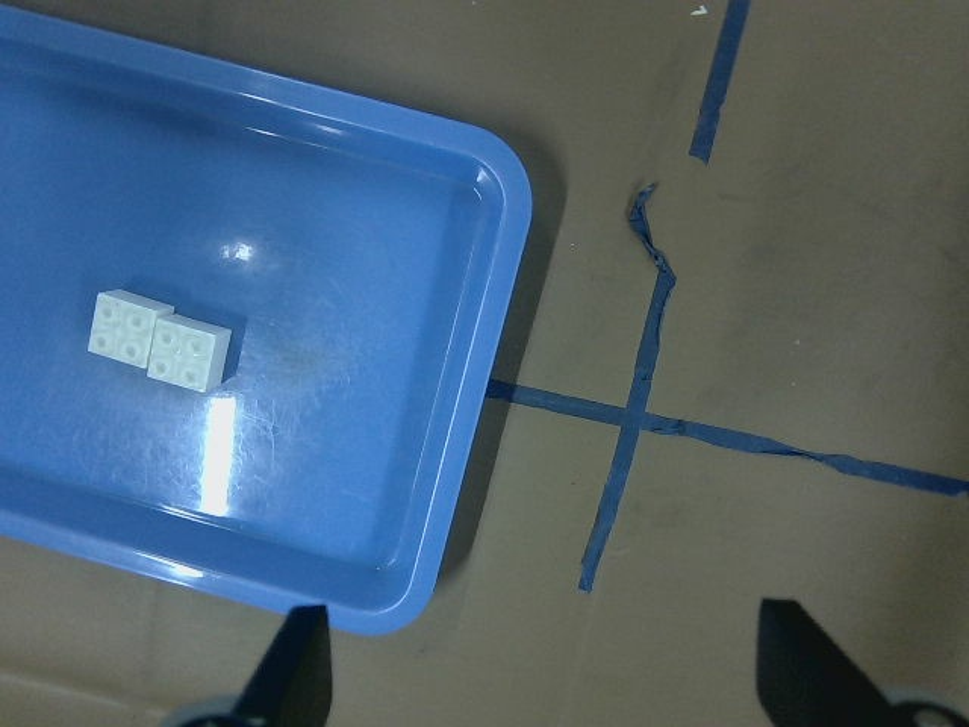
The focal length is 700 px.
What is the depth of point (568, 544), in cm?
38.3
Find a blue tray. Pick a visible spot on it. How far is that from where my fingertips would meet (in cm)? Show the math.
Where the fingertips would meet: pixel (540, 622), depth ≈ 16.0 cm
Blue tray: pixel (330, 226), depth ≈ 36.0 cm
Ahead = object depth - fingertip depth = 36.0 - 16.0 = 20.0 cm
Right of the fingertips ≈ -9.4 cm
Down from the fingertips ≈ -12.8 cm
Straight-line distance = √(ahead² + right² + down²) = √(20.0² + (-9.4)² + (-12.8)²) = 25.5 cm
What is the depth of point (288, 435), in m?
0.384
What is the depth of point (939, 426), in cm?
35.7
